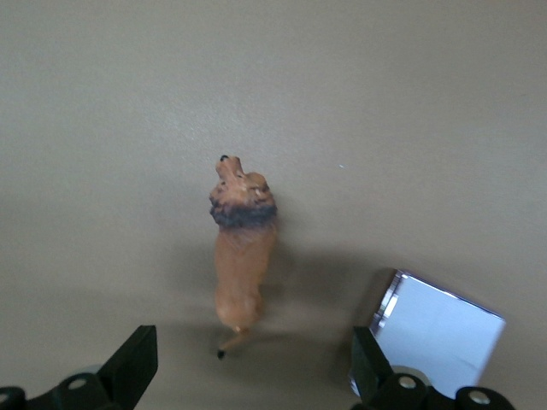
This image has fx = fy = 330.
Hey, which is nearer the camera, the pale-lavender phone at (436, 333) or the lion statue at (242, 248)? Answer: The lion statue
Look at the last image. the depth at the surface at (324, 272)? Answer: Roughly 22.5cm
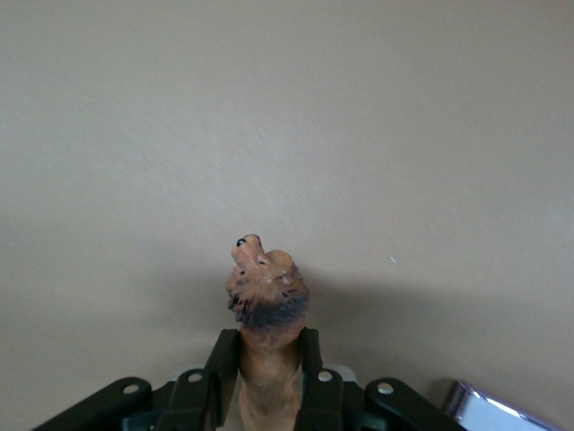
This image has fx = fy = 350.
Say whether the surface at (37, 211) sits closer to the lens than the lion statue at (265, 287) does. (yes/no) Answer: No
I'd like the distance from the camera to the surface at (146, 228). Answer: Roughly 20.7cm
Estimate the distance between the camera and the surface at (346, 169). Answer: Roughly 20.8cm
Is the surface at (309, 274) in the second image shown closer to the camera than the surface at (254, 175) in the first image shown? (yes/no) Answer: No
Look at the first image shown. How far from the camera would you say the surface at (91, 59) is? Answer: Roughly 22.0cm
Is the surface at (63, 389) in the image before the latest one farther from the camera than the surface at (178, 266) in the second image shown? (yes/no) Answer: No
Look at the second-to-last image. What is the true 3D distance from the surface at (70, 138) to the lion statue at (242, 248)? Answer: Roughly 14.9cm
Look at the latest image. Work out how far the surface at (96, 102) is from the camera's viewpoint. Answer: Roughly 21.0cm
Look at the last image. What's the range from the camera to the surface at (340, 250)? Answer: Roughly 20.6cm
